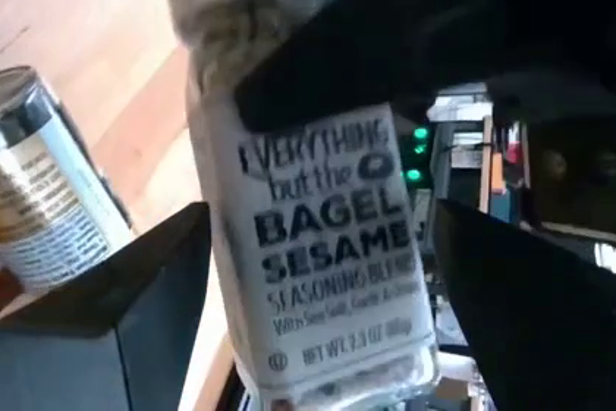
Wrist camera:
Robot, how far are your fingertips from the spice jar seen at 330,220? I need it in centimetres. Distance is 0.6 cm.
